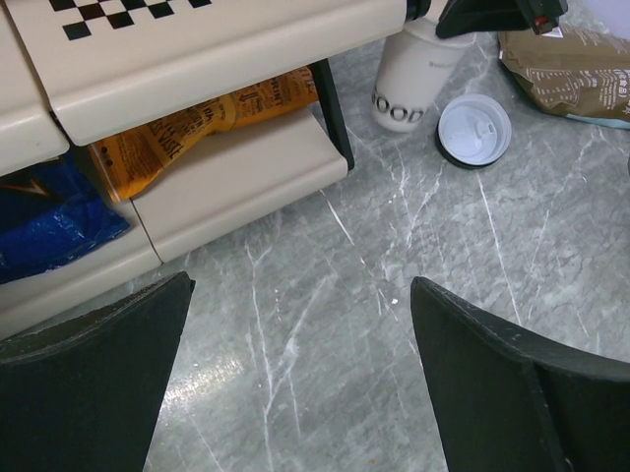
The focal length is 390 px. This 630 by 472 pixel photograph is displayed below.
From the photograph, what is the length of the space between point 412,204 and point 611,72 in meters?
0.371

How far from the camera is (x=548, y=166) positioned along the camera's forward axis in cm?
51.6

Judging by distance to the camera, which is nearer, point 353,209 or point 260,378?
point 260,378

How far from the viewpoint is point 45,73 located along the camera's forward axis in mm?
204

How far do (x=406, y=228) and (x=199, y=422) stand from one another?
0.298 meters

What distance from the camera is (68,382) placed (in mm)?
77

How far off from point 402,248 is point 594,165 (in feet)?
1.044

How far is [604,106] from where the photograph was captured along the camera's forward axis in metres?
0.534

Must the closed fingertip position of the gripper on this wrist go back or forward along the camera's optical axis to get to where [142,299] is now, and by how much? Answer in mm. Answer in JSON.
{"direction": "back", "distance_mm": 37}

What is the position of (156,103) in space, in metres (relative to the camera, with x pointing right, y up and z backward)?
(-0.091, 0.078, -0.222)

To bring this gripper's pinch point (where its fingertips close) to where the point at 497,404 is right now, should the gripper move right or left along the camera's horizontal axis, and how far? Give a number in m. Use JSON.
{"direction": "right", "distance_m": 0.044}

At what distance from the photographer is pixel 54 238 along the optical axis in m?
0.338

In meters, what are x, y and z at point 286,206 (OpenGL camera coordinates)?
(-0.031, 0.036, -0.446)

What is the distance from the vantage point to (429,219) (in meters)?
0.463

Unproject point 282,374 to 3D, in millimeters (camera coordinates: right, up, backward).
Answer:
(-31, -133, -377)

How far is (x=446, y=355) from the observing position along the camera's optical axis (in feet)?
0.357

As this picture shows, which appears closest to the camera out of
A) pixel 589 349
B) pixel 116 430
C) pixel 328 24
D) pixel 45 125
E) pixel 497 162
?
pixel 116 430

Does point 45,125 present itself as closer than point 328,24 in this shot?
Yes

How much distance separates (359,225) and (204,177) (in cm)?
18.3

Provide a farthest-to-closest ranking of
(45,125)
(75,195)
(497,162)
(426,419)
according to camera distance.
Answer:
(497,162) > (426,419) > (75,195) > (45,125)

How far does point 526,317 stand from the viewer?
430 millimetres

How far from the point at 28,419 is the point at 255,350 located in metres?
0.326

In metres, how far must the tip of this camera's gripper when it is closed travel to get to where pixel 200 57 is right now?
0.155

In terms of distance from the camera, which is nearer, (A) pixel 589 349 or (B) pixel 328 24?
(B) pixel 328 24

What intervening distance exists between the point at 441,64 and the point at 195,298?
33.8 cm

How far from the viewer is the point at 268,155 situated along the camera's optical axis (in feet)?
1.438

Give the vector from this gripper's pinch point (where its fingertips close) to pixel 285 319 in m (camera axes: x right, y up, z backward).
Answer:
(-0.023, -0.066, -0.248)
